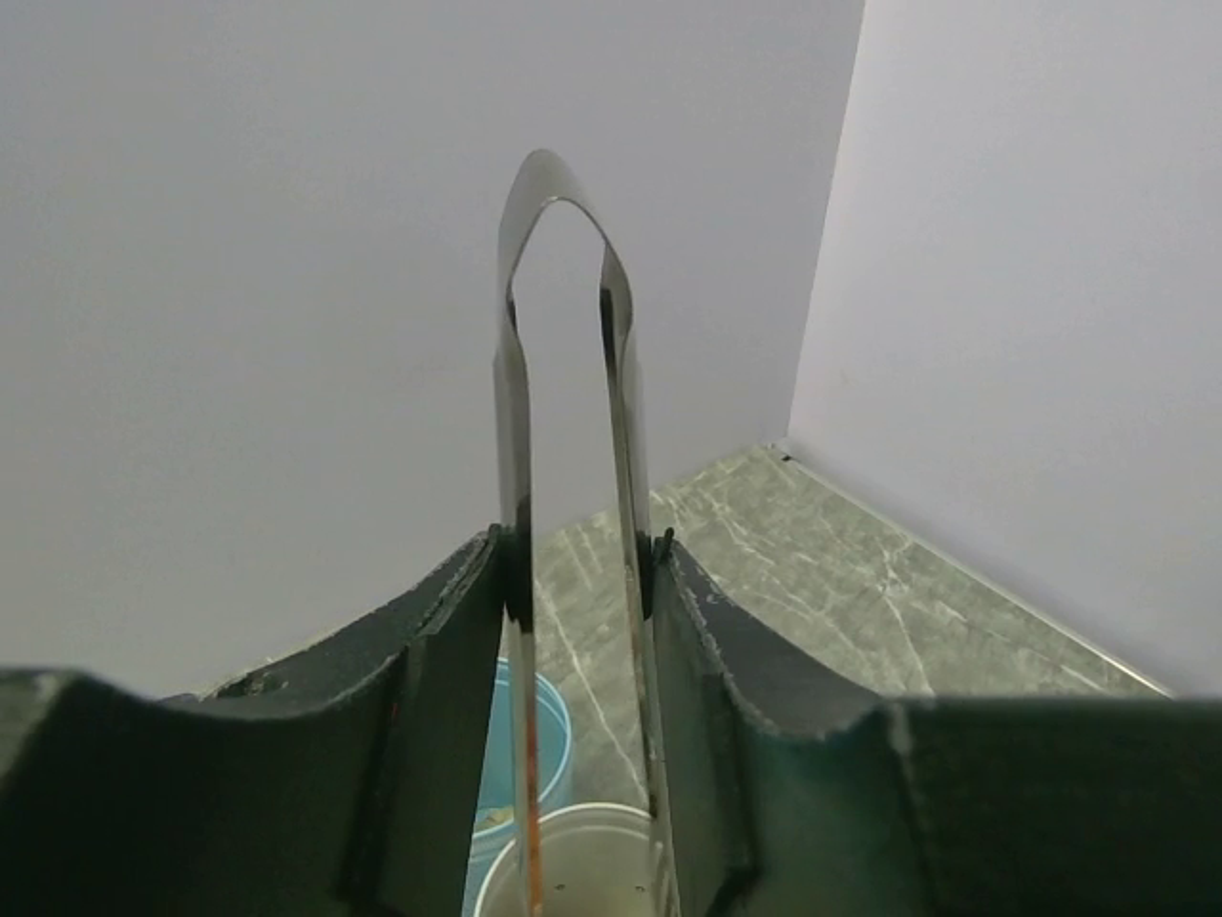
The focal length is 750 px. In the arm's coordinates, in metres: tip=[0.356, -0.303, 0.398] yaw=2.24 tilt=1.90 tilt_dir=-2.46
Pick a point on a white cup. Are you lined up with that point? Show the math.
White cup: at (592, 851)
Where the gripper would land if lowered vertically: below the image
Gap right in the image ~ 0.005 m
Gap up in the image ~ 0.090 m
Image right, in the arm's axes = (cos(yaw), sin(yaw)) = (cos(2.24), sin(2.24)) = (-0.620, 0.784)
Image up, in the arm's axes = (-sin(yaw), cos(yaw)) = (-0.784, -0.620)
Move = gap right * image right + gap up * image up = 0.005 * (-0.620, 0.784) + 0.090 * (-0.784, -0.620) = (-0.074, -0.052) m
Goal = tip + move = (0.356, -0.303) + (-0.074, -0.052) = (0.282, -0.355) m
Distance to move = sqrt((-0.074)**2 + (-0.052)**2) = 0.090 m
Lined up (within 0.02 m)? 0.090 >= 0.02, so no
